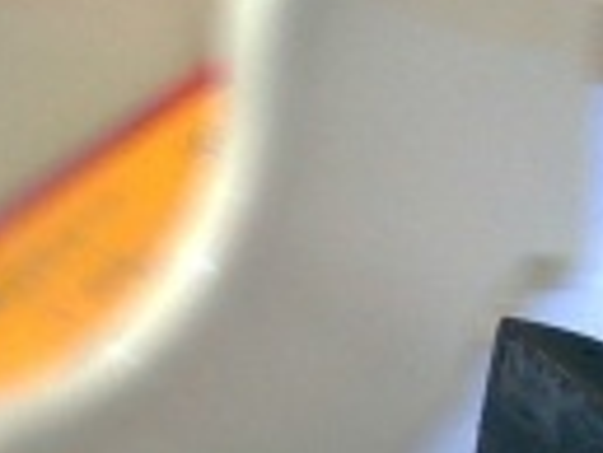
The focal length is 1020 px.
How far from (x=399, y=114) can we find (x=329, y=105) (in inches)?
1.19

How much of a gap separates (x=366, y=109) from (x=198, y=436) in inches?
3.23

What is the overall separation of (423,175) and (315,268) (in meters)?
0.041

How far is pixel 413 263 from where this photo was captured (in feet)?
0.914

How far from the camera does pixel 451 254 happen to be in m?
0.294

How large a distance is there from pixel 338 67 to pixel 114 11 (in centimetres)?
15.3

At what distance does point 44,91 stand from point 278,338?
0.144m

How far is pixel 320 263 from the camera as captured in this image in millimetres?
243

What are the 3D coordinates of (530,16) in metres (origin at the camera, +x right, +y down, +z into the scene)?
(0.056, -0.052, 0.281)

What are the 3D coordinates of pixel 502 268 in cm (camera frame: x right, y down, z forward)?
(5.9, 1.4, 32.5)

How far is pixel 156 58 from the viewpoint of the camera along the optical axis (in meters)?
0.371

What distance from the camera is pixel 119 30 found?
13.94 inches

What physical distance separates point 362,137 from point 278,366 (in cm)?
5.7

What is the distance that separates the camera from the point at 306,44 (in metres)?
0.199

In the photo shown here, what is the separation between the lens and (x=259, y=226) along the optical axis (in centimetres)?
19.1

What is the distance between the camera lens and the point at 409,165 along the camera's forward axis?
258 millimetres

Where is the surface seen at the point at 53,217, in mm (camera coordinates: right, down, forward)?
(-87, -4, 352)

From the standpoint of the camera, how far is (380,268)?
266mm
